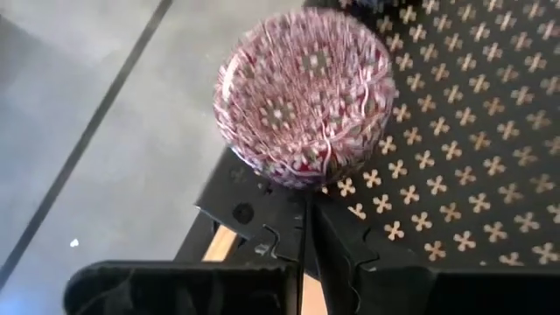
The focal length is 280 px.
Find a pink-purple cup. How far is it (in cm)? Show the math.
Position in the image: (301, 96)
Edges: (253, 169), (359, 21)
Size in the image = √((359 - 253)² + (169 - 21)²) = 182 px
True size ≈ 5.0 cm
Distance = focal length · true size / size in the image = 280 · 5.0 / 182 = 7.7 cm
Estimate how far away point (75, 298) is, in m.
0.036
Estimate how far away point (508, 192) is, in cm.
9.3
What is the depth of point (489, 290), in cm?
3.6
